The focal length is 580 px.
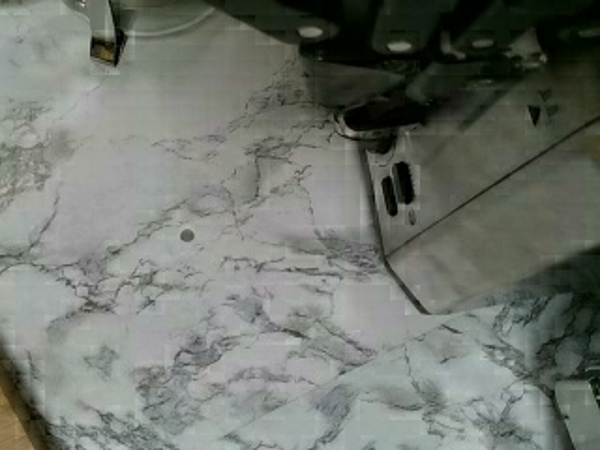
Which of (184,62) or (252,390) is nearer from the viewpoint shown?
(252,390)

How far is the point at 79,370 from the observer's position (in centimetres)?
24.1

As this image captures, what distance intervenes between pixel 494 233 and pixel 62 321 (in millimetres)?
179

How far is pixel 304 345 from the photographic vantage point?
260mm

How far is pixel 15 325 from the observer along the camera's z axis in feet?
0.79

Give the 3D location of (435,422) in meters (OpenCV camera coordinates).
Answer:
(0.060, 0.087, 0.260)

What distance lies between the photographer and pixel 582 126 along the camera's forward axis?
5.14 inches

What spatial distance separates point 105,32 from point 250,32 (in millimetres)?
74

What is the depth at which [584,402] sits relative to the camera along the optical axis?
8.62 inches

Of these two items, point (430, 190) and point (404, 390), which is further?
point (404, 390)

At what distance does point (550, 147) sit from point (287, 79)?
0.580 ft

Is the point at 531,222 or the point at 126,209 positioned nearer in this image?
the point at 531,222

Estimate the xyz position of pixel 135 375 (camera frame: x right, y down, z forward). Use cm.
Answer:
(-7.0, 6.4, 24.4)

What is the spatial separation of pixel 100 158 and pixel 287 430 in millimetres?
149

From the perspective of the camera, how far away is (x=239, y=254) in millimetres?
266

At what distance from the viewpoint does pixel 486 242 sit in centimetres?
18.0

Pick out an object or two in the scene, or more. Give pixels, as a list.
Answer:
- lever [377, 115]

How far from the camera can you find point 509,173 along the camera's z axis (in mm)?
156
